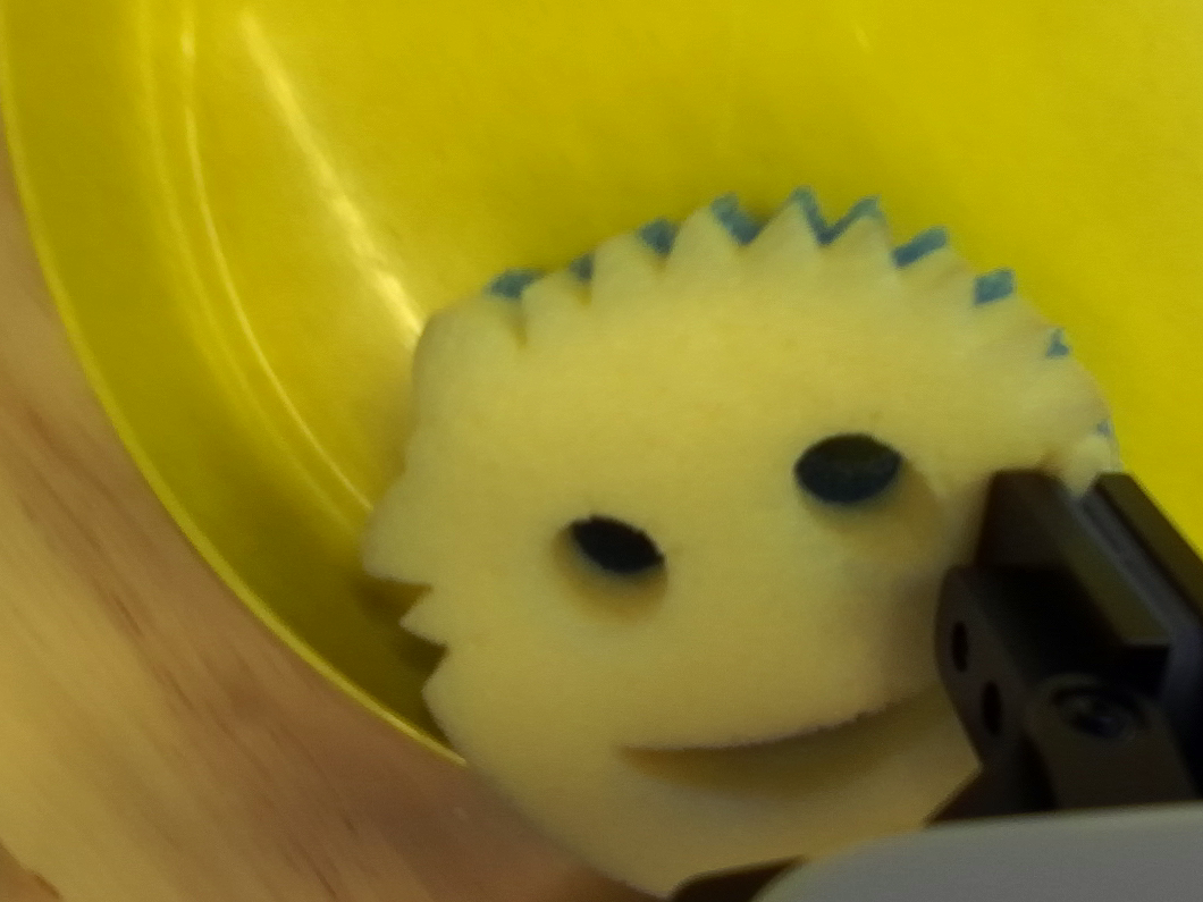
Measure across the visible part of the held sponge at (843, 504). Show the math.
True size ~ 9.3 cm
Edge pixels: (436, 643), (1109, 414)
Size in pixels = sqrt((1109 - 436)**2 + (643 - 414)**2) = 711 px
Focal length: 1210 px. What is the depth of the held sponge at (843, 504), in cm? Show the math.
Depth = focal length * true size / size in pixels = 1210 * 9.3 / 711 = 15.8 cm
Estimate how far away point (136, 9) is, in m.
0.187
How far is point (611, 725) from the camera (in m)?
0.175
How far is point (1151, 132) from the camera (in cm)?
18.1
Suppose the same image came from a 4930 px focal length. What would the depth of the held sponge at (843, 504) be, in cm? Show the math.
Depth = focal length * true size / size in pixels = 4930 * 9.3 / 711 = 64.5 cm
